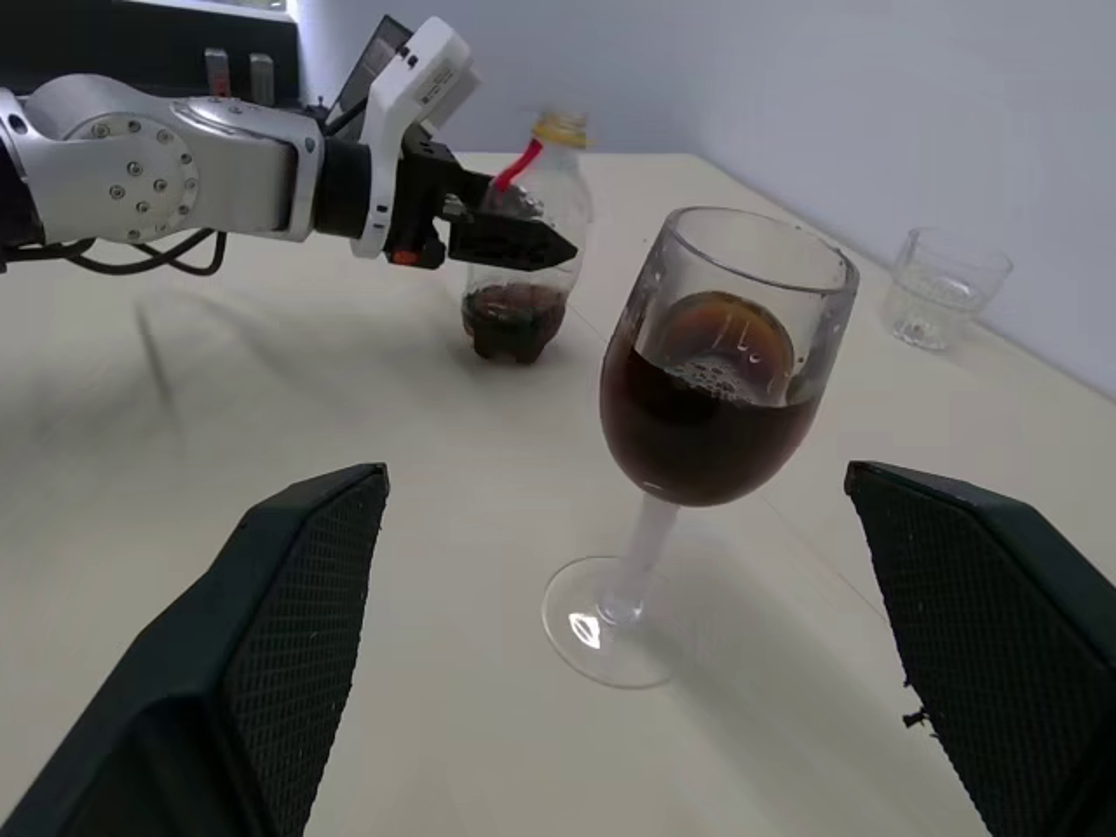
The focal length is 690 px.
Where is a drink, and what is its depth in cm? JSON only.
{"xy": [700, 419], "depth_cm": 20.9}
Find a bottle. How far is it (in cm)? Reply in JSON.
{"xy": [513, 309], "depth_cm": 41.5}
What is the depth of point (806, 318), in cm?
19.4
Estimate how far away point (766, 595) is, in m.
0.330
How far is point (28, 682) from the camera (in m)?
0.241
